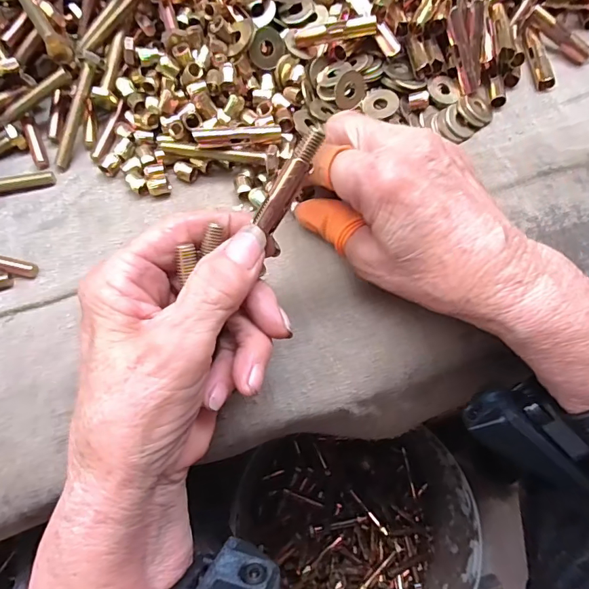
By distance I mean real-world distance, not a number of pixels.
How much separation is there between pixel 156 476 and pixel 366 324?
118mm

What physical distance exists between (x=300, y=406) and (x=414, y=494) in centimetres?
40.1

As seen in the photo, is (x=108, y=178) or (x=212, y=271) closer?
(x=212, y=271)

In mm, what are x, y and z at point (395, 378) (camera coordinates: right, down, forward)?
(52, 43, 222)

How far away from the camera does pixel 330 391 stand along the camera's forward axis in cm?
21.4

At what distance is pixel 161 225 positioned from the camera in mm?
167

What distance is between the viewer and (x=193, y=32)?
248 mm

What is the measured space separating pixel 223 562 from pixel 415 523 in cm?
42.5

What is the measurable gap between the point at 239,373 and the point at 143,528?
0.068m

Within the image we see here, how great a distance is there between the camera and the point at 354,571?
50.5 cm

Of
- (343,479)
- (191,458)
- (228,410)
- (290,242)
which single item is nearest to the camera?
(191,458)

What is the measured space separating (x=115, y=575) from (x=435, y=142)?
207 mm

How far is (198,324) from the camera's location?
14.7 cm

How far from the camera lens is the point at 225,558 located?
0.181 metres

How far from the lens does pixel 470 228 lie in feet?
0.576

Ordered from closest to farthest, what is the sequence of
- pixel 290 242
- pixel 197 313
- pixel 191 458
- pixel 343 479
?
1. pixel 197 313
2. pixel 191 458
3. pixel 290 242
4. pixel 343 479

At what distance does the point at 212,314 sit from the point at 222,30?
18.5 cm

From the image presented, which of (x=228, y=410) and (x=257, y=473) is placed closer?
(x=228, y=410)

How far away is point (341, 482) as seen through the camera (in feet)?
1.708

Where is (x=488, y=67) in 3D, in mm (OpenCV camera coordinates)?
(121, -142, 271)

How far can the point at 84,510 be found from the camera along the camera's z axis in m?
0.147

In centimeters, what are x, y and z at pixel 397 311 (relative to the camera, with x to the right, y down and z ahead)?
(5.3, 0.9, 22.1)
